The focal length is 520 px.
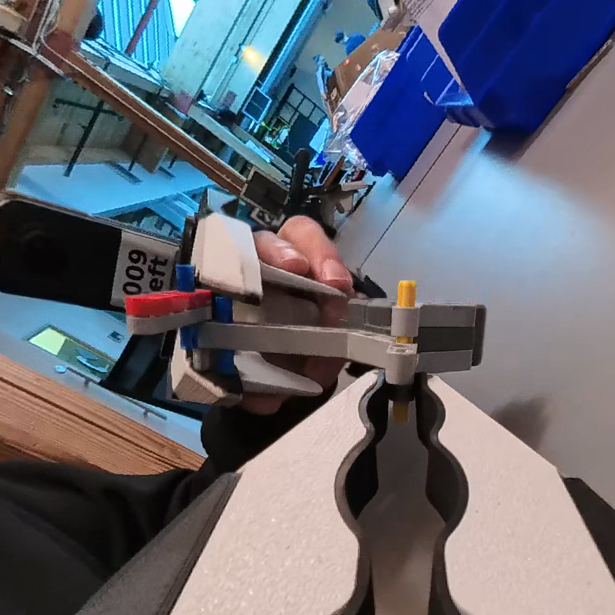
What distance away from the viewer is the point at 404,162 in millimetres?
866

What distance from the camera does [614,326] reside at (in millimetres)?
191

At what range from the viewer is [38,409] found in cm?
84.2

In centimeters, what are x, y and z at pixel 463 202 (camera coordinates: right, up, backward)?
(14.8, 9.1, -48.6)

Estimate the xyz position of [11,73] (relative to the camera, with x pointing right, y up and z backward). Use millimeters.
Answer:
(-2275, 1750, -5251)

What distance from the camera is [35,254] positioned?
0.277 m

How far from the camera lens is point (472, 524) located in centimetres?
7.4

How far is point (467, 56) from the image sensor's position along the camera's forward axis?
0.404 metres

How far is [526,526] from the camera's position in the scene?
0.238 feet

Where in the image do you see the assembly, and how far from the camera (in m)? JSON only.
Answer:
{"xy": [311, 333], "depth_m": 0.157}

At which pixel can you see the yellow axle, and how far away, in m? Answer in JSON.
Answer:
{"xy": [405, 296], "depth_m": 0.141}

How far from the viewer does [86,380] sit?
450.5 cm
